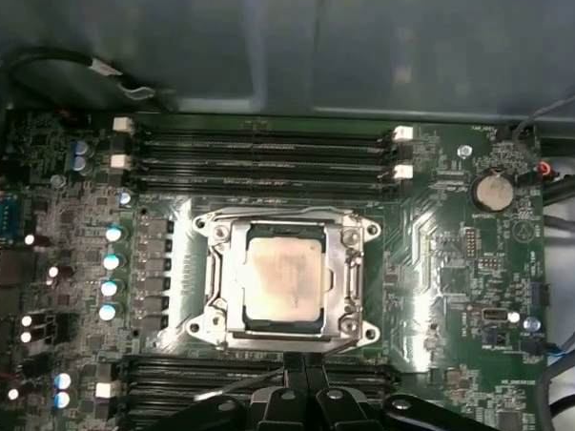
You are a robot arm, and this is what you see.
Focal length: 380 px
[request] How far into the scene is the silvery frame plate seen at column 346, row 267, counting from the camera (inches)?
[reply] 7.8 in
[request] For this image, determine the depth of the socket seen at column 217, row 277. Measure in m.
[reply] 0.199 m
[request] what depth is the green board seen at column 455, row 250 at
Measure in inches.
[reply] 8.2 in
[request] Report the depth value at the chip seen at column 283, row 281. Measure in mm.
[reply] 196 mm
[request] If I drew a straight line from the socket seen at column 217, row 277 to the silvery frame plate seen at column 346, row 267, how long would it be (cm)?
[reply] 6.8 cm
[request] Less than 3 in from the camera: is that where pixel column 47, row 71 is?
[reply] no
